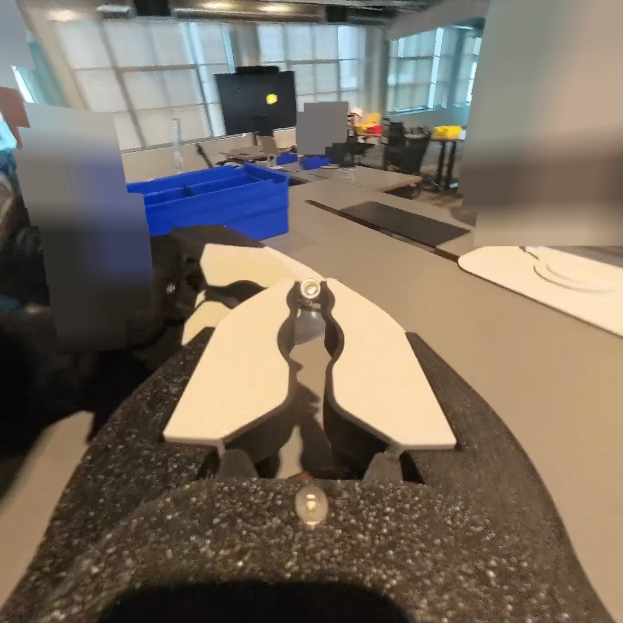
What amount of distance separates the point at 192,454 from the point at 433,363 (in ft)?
0.208

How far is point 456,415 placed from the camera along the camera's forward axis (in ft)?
0.224

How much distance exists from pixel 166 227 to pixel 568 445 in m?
0.499

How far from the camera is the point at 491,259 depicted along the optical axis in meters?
0.402

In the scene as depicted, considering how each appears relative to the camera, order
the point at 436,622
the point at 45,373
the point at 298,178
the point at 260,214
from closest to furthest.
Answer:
1. the point at 436,622
2. the point at 45,373
3. the point at 260,214
4. the point at 298,178

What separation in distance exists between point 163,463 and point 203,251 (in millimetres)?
145

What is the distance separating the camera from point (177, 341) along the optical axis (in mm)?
172

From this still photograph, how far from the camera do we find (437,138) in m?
4.027

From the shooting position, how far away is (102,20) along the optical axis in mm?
4387

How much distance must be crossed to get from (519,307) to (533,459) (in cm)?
18.1

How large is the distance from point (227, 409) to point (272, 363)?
1.7cm

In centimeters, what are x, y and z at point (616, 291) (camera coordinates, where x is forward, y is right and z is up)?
(32.2, 33.4, 2.3)

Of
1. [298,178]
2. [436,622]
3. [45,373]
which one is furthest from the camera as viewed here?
[298,178]

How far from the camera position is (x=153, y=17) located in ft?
14.305

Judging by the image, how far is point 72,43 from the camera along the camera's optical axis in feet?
14.363

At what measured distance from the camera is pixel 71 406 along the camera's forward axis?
0.269m

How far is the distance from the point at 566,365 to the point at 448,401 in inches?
10.31

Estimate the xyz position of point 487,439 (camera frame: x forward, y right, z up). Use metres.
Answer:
(0.064, 0.038, -0.027)

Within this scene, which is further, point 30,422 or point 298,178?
point 298,178

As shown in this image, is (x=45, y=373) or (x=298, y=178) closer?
(x=45, y=373)

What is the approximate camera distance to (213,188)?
0.618 m

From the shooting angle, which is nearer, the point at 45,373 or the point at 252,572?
the point at 252,572

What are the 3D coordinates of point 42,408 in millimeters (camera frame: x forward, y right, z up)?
(261, -240, -85)
